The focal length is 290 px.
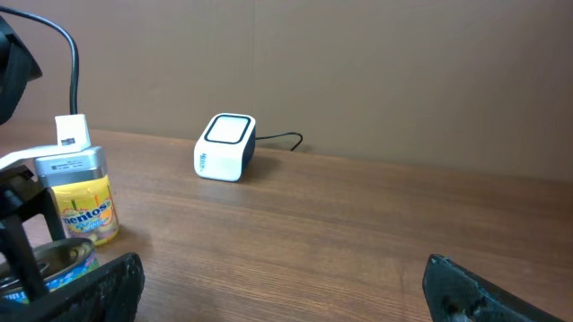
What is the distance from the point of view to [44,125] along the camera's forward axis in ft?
2.473

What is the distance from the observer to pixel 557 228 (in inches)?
16.99

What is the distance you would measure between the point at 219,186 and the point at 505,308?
1.544 ft

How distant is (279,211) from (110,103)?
55.3cm

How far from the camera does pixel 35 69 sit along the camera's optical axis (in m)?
0.234

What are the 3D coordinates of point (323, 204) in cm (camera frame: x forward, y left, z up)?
(46.4, -5.9, -7.0)

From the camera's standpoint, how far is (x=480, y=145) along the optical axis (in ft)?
1.897

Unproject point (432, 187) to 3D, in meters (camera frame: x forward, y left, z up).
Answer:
(0.530, -0.265, -0.047)

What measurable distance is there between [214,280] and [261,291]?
0.055m

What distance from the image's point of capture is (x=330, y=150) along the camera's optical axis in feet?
2.126

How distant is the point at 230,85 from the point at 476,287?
622mm

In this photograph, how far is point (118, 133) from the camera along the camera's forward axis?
71.7cm

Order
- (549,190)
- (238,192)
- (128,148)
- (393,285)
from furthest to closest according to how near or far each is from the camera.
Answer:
(128,148) > (549,190) > (238,192) > (393,285)

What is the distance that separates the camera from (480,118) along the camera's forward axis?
557 mm

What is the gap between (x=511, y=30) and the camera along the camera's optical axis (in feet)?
1.608

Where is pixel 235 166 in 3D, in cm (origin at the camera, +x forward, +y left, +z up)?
(50.2, 8.7, -0.9)

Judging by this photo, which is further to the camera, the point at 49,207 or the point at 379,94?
the point at 379,94

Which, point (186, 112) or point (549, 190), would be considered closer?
point (549, 190)

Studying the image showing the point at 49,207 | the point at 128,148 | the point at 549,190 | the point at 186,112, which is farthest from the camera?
the point at 186,112

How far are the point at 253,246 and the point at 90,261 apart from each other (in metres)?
0.181

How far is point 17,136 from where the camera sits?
67.3cm

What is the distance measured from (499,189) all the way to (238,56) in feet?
1.851

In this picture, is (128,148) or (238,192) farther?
(128,148)
